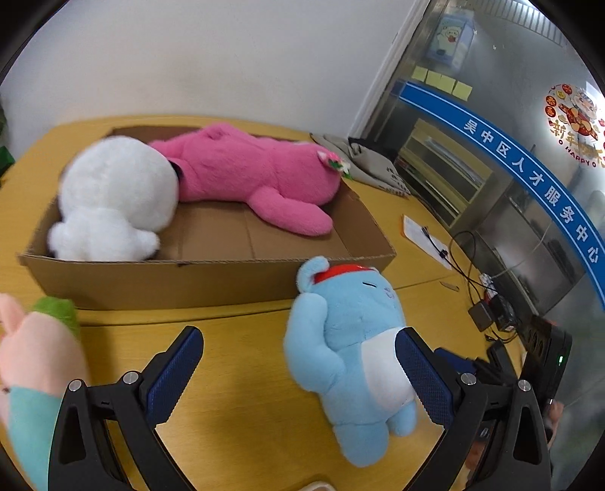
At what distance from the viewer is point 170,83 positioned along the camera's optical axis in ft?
1.719

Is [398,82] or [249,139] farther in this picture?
[398,82]

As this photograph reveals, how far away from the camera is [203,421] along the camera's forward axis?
159 mm

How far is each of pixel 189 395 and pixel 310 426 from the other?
0.120 meters

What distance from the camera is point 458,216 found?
694 mm

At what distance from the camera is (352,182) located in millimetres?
647

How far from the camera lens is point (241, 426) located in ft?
0.552

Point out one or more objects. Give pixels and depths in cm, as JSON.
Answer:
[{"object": "round white plush toy", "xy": [114, 200], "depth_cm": 16.7}, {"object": "shallow brown cardboard box", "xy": [212, 281], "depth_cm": 20.5}, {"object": "yellow wooden table", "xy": [242, 378], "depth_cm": 20.3}, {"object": "long pink plush bear", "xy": [250, 174], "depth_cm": 32.0}]

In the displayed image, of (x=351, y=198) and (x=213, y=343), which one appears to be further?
(x=351, y=198)

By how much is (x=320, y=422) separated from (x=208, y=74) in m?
0.939

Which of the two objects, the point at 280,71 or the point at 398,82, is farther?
the point at 398,82

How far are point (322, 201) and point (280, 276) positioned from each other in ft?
0.651

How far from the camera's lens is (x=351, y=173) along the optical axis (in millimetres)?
650

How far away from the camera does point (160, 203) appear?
0.220m

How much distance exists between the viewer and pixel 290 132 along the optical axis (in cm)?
80.7

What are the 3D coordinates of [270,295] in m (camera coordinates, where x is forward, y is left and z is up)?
(0.263, 0.031, -0.038)

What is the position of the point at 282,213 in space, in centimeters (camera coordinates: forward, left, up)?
(34.6, 2.3, 7.2)

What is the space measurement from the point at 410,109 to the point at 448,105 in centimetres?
19.9
